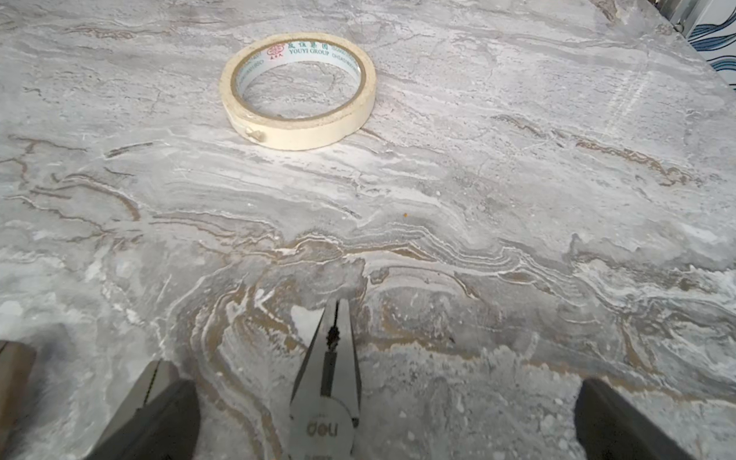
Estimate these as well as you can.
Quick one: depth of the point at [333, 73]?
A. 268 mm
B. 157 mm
A
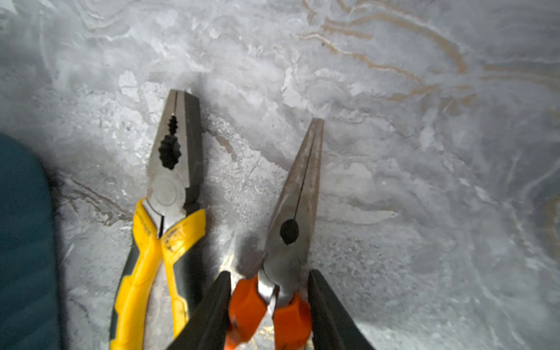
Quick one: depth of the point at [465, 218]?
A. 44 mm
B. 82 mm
B
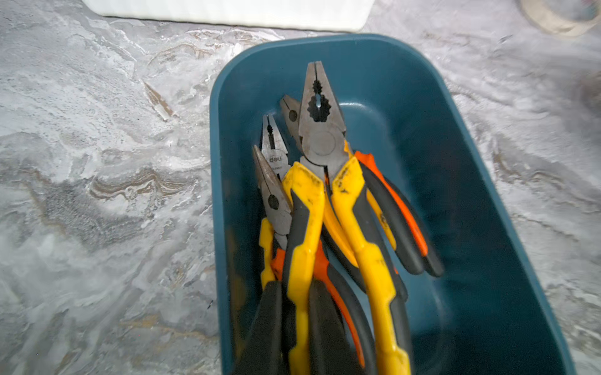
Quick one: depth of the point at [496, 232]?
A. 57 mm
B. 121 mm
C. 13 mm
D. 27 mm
B
